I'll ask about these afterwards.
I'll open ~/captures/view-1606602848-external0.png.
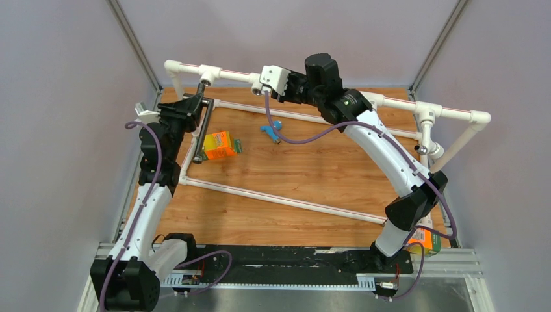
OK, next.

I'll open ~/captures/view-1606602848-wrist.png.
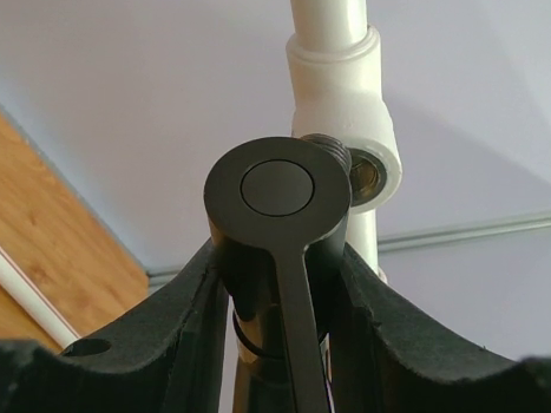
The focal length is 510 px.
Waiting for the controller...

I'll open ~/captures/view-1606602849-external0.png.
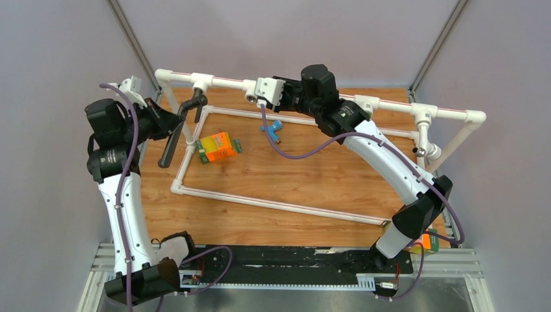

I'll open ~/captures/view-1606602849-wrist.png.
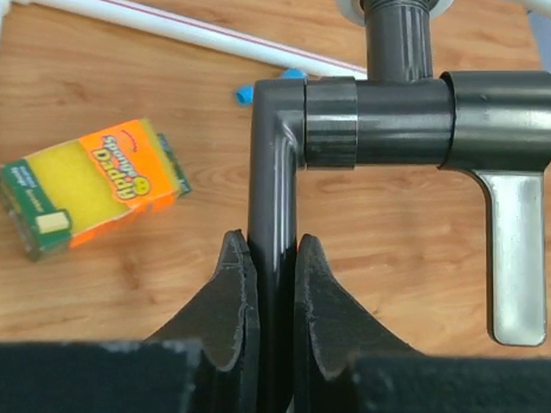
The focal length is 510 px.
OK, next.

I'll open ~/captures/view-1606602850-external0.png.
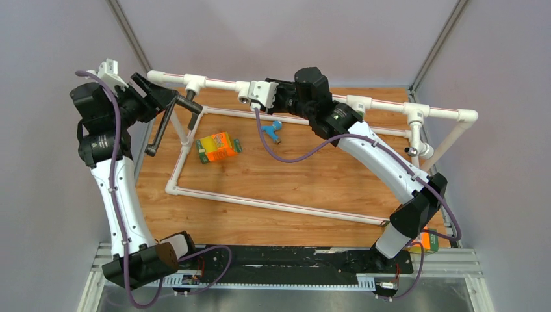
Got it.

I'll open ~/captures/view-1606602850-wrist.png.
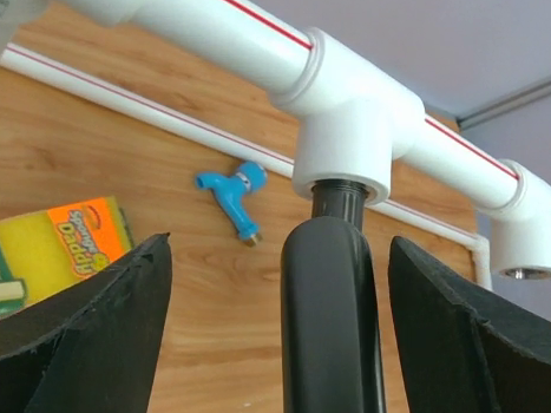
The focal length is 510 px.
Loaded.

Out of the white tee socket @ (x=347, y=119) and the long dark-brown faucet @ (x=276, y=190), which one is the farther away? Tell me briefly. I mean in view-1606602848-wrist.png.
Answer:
That would be the white tee socket.
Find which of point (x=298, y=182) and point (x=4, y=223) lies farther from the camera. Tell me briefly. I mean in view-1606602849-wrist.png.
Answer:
My answer is point (x=298, y=182).
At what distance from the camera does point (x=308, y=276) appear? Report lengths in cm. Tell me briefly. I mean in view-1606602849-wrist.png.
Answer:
Roughly 10.8 cm from the viewpoint.
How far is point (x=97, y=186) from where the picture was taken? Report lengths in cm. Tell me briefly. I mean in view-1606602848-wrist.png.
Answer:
About 81.2 cm.
